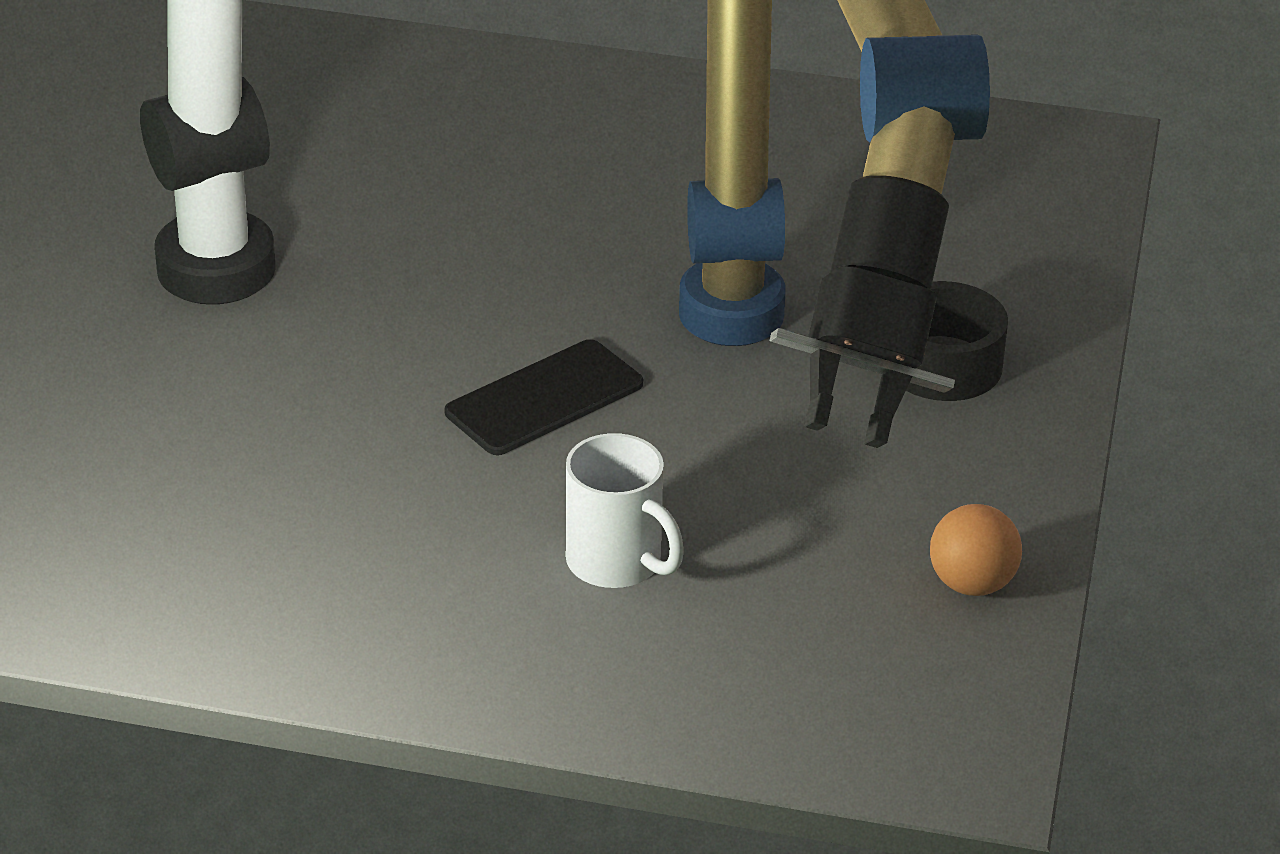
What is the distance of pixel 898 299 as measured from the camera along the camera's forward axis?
1.822 meters

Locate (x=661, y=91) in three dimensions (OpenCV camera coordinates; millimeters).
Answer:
(20, -305, 2718)

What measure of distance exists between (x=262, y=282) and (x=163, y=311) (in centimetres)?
8.4

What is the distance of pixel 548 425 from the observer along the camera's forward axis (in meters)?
2.321

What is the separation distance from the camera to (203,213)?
2415 mm

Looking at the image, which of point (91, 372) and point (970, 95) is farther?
point (91, 372)

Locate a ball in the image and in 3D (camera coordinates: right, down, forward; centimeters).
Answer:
(976, 549), at (24.1, 8.8, 214.2)

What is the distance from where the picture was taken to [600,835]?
10.698ft

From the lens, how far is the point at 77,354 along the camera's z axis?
2.395 meters

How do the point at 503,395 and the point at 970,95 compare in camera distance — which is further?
the point at 503,395

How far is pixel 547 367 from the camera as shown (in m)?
2.379

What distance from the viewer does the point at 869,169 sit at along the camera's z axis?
6.091ft

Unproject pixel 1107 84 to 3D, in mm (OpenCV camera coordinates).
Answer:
(701, -514, 4487)

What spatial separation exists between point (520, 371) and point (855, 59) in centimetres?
225.6

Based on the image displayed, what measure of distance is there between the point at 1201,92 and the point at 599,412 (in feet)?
7.707

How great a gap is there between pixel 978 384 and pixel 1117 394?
113 millimetres

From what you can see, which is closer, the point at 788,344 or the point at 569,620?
the point at 788,344

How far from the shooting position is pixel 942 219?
184.8 centimetres
